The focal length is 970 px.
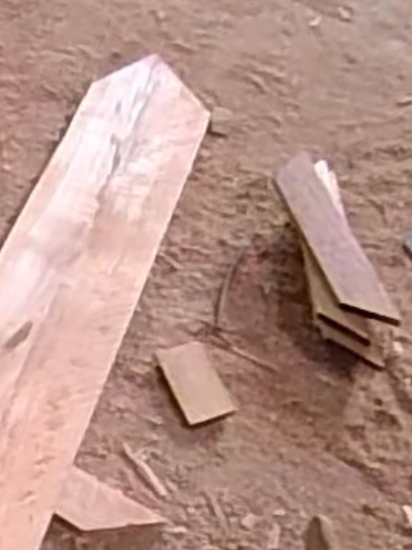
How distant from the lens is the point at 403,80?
0.947 metres

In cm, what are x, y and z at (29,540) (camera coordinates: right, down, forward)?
(-10.6, 15.9, 56.8)

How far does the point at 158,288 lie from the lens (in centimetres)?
73.5

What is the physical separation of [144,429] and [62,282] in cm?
13.2

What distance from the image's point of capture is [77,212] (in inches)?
30.08

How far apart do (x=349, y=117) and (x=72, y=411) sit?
1.330 feet

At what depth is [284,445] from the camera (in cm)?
65.8

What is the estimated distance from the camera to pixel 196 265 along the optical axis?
75.5 cm

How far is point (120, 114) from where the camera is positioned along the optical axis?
2.748 ft

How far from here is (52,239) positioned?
2.413 feet

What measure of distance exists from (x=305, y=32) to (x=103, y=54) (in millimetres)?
202

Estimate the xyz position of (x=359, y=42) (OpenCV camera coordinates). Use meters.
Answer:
(0.144, -0.221, 0.972)

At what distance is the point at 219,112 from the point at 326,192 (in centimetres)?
15.0

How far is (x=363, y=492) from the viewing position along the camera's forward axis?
0.642 m

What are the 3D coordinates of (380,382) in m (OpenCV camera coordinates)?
(0.121, 0.076, 0.692)

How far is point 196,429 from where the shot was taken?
0.652 m
